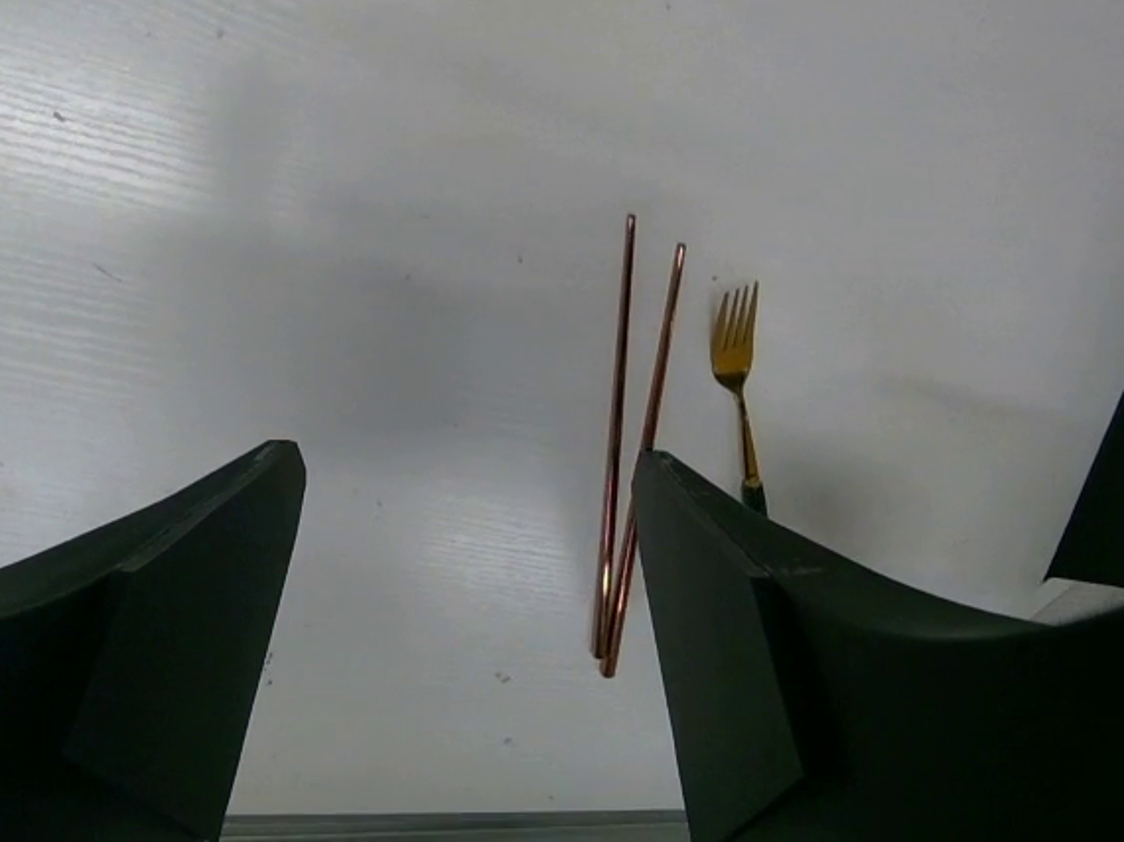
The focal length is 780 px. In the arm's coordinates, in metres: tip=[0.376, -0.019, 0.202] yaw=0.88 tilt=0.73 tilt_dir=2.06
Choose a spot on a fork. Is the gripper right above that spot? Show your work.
Fork: at (734, 340)
Going straight down, the gripper lands at: (333, 323)
Offset right in the picture ≈ 0.196 m
Offset up in the picture ≈ -0.016 m
Picture right, in the arm's axes = (cos(yaw), sin(yaw)) = (cos(0.88), sin(0.88)) = (0.637, 0.771)
Picture up, in the arm's axes = (-sin(yaw), cos(yaw)) = (-0.771, 0.637)
Move = offset right * picture right + offset up * picture up = 0.196 * (0.637, 0.771) + (-0.016) * (-0.771, 0.637) = (0.137, 0.141) m
New position = tip + move = (0.376, -0.019) + (0.137, 0.141) = (0.513, 0.122) m
Distance to move = sqrt(0.137^2 + 0.141^2) = 0.197 m
Lined up (within 0.02 m)? 0.197 >= 0.02, so no
